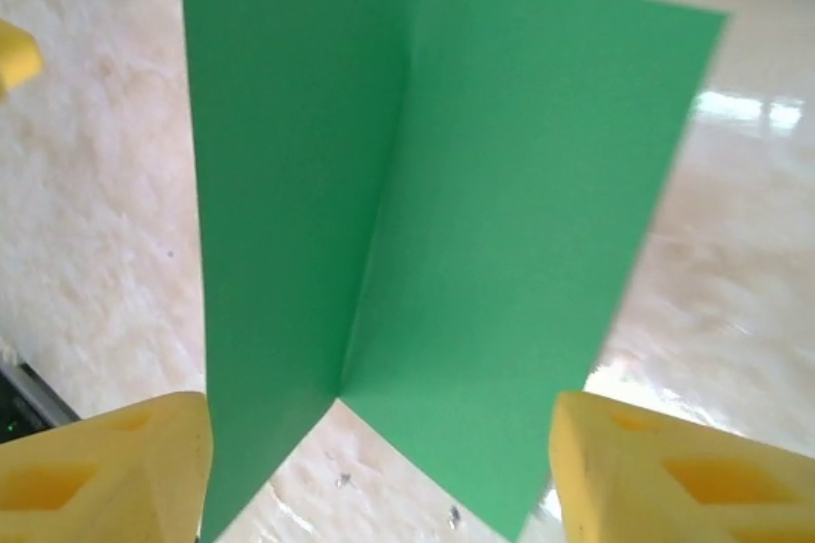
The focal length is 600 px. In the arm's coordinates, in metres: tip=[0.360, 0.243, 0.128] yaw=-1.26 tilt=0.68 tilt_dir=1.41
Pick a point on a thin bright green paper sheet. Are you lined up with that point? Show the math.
Thin bright green paper sheet: at (436, 139)
Going straight down, the gripper lands at: (602, 255)
Error right in the image ≈ -0.060 m
Error up in the image ≈ 0.034 m
Image right, in the arm's axes = (cos(yaw), sin(yaw)) = (cos(-1.26), sin(-1.26)) = (0.306, -0.952)
Image up, in the arm's axes = (-sin(yaw), cos(yaw)) = (0.952, 0.306)
Move = error right × image right + error up × image up = -0.060 × (0.306, -0.952) + 0.034 × (0.952, 0.306) = (0.014, 0.068) m
Target = tip + move = (0.360, 0.243) + (0.014, 0.068) = (0.374, 0.311) m
Distance to move = √(0.014² + 0.068²) = 0.069 m
Lined up (within 0.02 m)? 0.069 ≥ 0.02, so no
